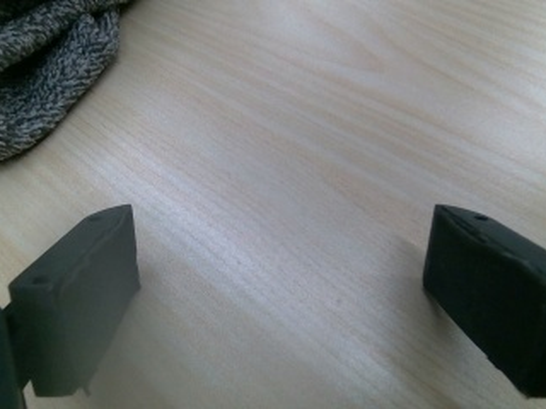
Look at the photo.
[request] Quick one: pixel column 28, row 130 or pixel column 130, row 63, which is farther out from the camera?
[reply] Pixel column 130, row 63.
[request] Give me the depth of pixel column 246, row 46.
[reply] 14.9 cm.
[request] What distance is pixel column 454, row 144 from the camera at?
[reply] 13.0 cm.
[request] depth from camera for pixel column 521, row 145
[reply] 13.1 cm.
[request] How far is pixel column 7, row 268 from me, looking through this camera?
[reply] 10.0 cm.
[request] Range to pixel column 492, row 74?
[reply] 14.7 cm.
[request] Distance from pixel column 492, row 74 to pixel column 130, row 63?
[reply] 14.0 cm.
